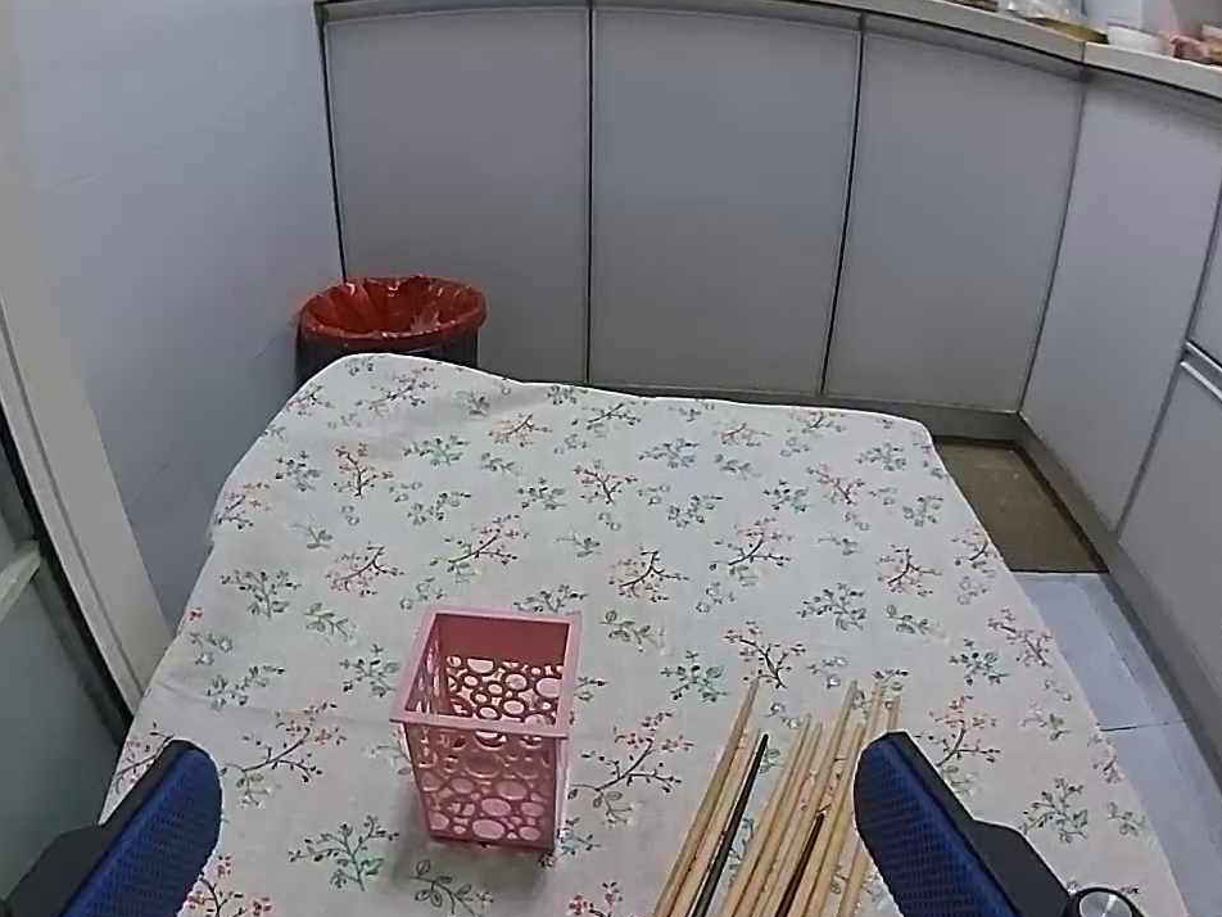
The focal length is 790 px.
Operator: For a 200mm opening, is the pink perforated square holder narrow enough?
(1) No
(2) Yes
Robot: (2)
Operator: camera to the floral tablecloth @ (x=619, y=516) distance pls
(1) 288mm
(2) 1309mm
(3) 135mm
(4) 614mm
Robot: (4)
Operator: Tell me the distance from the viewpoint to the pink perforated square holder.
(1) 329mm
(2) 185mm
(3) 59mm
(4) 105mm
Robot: (1)
